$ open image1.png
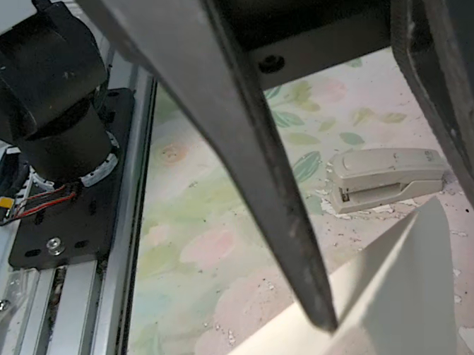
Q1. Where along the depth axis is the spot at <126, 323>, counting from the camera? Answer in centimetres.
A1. The depth is 43.4 cm.

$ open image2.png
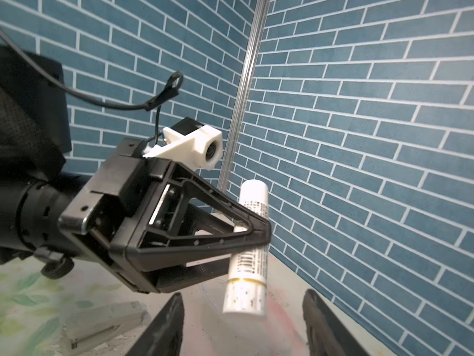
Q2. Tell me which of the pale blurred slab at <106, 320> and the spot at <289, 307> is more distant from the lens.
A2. That would be the spot at <289, 307>.

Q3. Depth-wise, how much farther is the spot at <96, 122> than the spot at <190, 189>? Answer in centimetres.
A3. 42.2 cm farther.

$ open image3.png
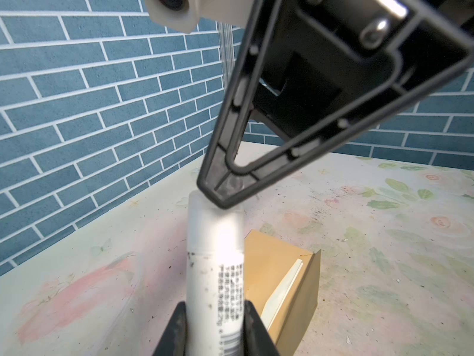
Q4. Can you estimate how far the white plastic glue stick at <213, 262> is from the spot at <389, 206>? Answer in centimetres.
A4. About 45.1 cm, straight-line.

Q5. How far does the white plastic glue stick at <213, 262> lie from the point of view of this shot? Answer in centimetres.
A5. Around 7.3 cm.

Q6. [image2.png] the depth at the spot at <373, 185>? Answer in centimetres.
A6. 49.6 cm from the camera.

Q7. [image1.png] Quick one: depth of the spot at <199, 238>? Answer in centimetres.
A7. The camera is 45.1 cm from the spot at <199, 238>.

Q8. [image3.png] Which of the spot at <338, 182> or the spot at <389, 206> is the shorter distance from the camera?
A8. Should be the spot at <389, 206>.

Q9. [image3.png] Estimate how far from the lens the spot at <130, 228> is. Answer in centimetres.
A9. 41.1 cm from the camera.

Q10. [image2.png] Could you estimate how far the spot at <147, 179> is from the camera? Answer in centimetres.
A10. I'd say 12.7 cm.

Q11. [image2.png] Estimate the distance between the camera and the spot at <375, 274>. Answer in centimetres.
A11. About 48.4 cm.

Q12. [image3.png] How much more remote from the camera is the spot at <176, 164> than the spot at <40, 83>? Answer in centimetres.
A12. 30.9 cm behind.

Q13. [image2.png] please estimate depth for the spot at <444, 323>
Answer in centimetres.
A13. It's roughly 38.9 cm from the lens.

